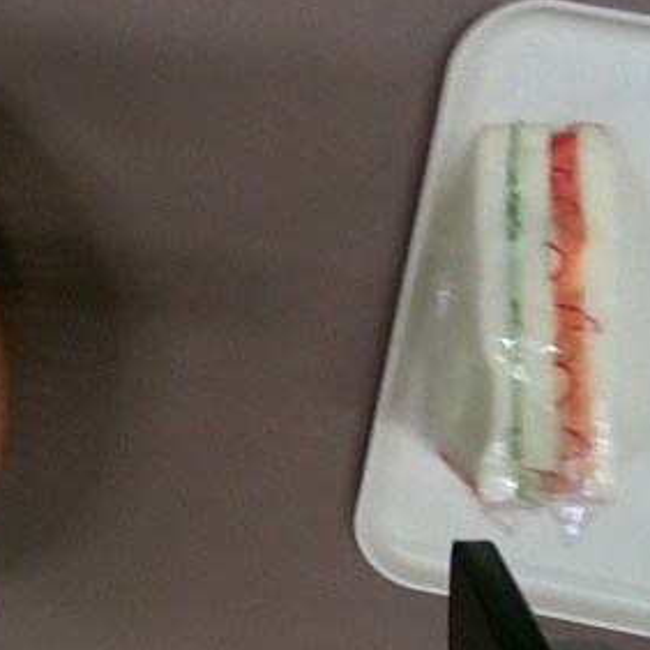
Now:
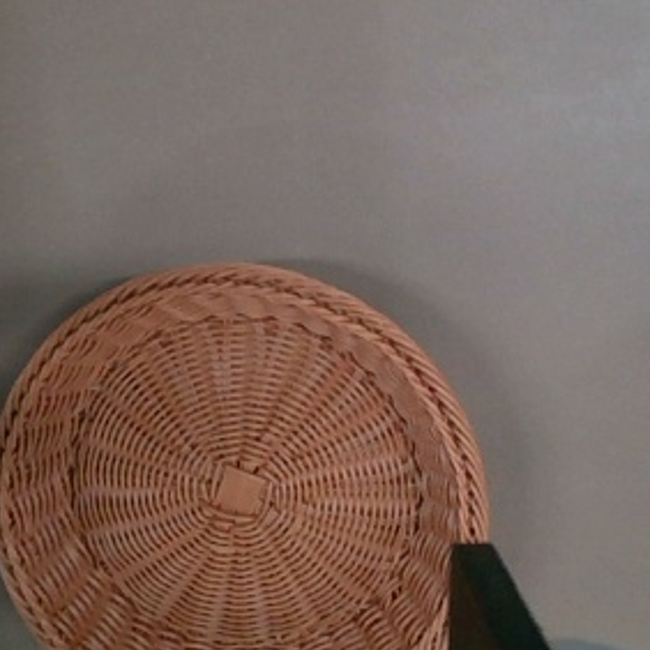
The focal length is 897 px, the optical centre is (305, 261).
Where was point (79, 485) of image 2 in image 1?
out of view
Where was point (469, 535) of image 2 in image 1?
out of view
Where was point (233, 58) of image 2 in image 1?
out of view
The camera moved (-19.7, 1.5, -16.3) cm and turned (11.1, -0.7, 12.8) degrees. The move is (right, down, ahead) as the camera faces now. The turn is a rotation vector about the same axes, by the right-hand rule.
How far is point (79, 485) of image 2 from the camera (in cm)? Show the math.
Match in image 1: out of view, so can't triangulate
Depth by eye ≈ 56.5 cm
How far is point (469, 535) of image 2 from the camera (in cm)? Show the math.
Match in image 1: out of view, so can't triangulate
Depth by eye ≈ 50.1 cm
